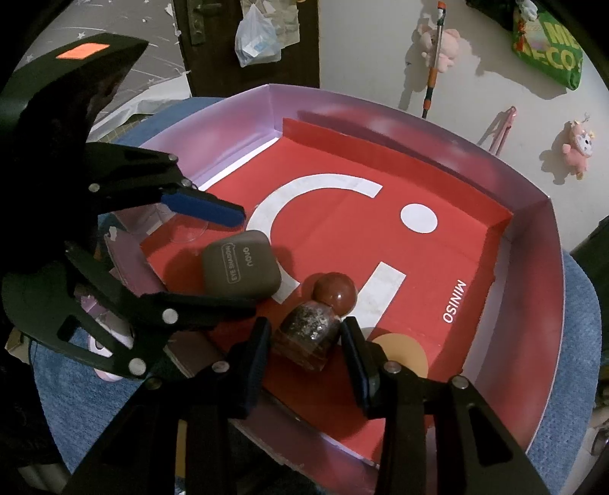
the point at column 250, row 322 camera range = 13.9 centimeters
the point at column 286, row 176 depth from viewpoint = 21.1 centimeters
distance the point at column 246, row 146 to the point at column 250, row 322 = 21.2 centimeters
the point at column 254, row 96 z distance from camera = 21.2 centimeters
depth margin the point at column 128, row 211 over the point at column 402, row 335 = 6.2 centimeters
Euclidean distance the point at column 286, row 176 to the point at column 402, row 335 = 17.1 centimeters
